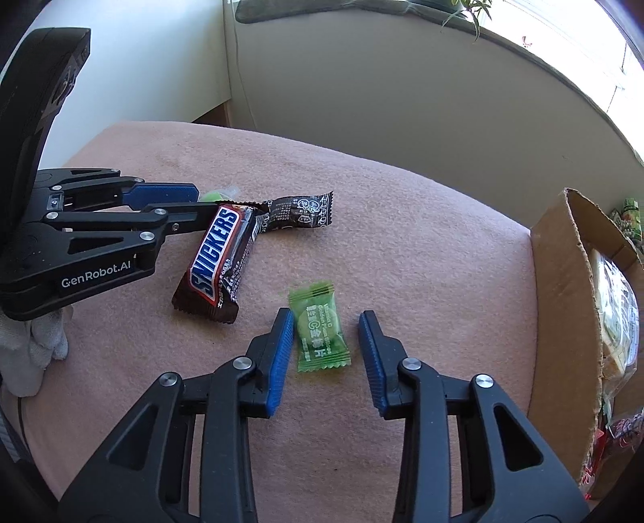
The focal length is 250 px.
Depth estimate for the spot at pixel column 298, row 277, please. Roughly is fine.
~0.14 meters
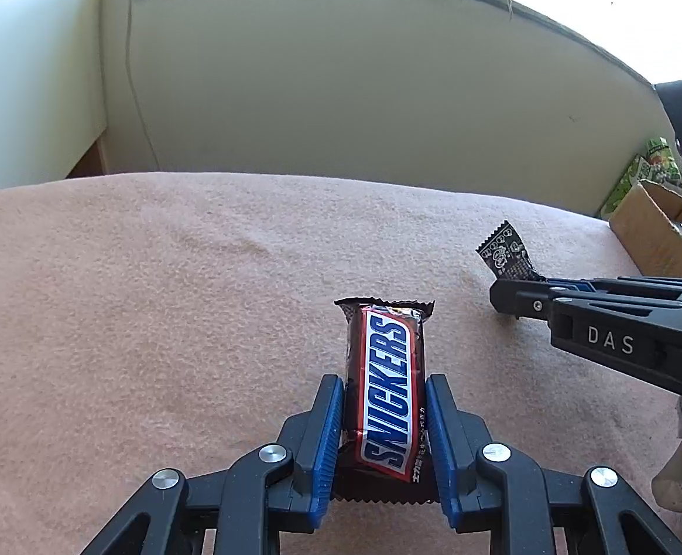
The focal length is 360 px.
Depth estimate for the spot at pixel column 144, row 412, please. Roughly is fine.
~0.13 meters
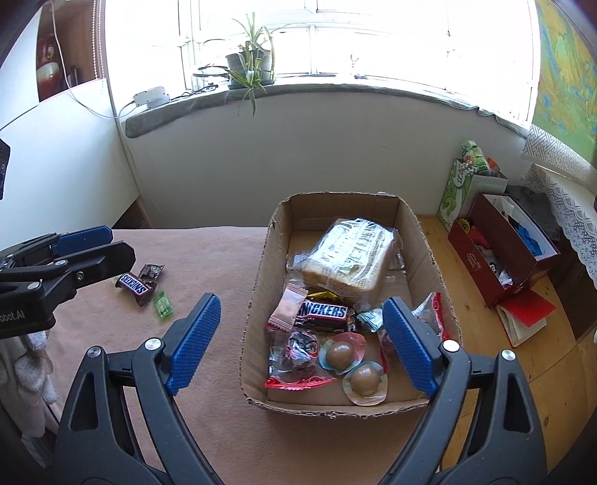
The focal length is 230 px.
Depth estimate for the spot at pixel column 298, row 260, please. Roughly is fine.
~0.30 meters
